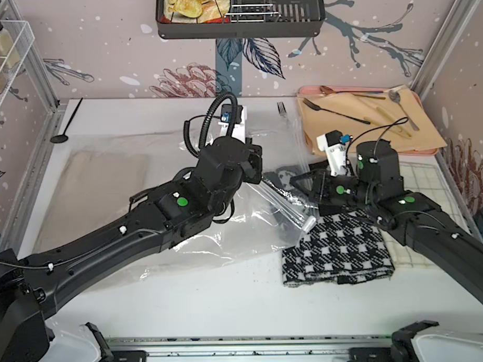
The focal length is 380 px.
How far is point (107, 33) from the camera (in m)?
1.113
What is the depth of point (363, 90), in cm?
123.6
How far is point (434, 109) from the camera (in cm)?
117.9
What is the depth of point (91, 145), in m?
1.100
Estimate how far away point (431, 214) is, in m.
0.582
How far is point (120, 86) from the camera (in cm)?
125.0
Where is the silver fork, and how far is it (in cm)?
(282, 109), 121.2 cm
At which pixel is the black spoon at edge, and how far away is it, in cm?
(62, 139), 114.1 cm
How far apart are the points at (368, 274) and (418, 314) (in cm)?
12.0
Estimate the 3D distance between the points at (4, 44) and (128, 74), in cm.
43.2
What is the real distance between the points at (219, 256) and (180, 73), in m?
0.656
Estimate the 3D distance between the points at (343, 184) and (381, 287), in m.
0.300
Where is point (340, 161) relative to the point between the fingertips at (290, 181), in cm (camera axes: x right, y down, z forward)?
8.5, -4.8, -6.5
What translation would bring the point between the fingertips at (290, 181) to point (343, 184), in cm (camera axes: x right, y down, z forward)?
7.9, -0.7, -10.3
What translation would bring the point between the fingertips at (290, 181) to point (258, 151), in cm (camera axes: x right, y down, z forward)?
-9.0, -7.3, -17.1
